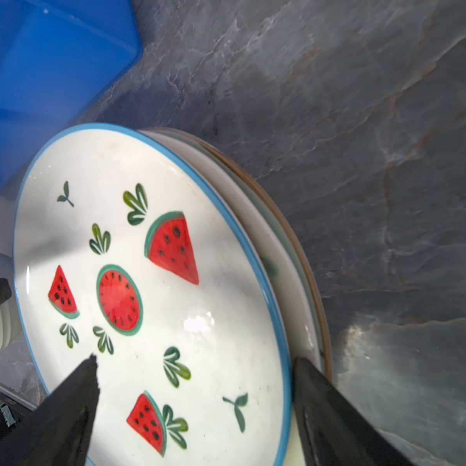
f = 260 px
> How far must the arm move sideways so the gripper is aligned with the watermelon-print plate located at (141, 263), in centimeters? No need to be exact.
3 centimeters left, more or less.
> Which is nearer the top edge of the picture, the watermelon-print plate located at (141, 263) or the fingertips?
The watermelon-print plate located at (141, 263) is closer to the top edge than the fingertips.
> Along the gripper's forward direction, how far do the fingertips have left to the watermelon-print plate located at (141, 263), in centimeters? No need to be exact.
Around 7 centimeters to go.
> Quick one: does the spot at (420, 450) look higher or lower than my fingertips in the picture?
The spot at (420, 450) is lower in the picture.
